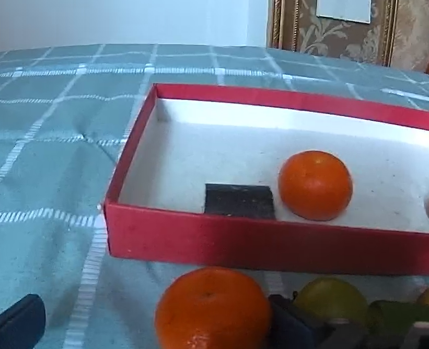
which one closer to camera, the dimpled orange seen at 315,192 or the red box seen at 321,248?
red box
Please report the distance between the lens and the surface at 34,196. Give it in millimeters.
231
Tell me the distance from the camera to the surface at 98,98. Give it in millimeters.
392
How much distance lies between the red box seen at 321,248 and the dimpled orange seen at 315,192, point to point? Give it in millimeters.
44
Who is nearer to the camera, the surface at 5,69 or the surface at 274,38?
surface at 5,69
Depth estimate for the surface at 153,281, please. Give it in millimeters.
182
How far is the surface at 288,329 from where the picture was taken? Give it in millimeters.
118
